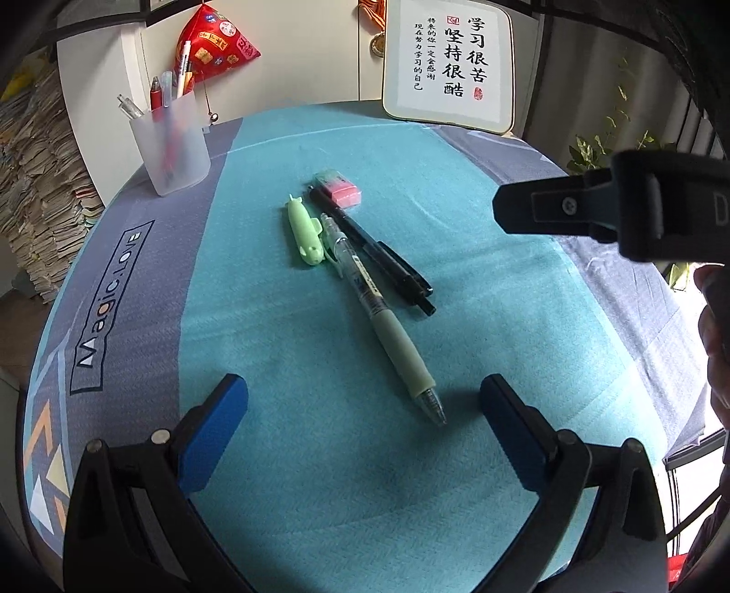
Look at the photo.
Which one's nearer, the surface at (517, 260) or the surface at (560, 209)? The surface at (560, 209)
Which one's nearer, the surface at (230, 470) or the surface at (245, 114)? The surface at (230, 470)
Which one's nearer, the surface at (493, 439) or the surface at (358, 123)? The surface at (493, 439)
The surface at (471, 252) is how far from the camera? A rough figure will do. 16 centimeters
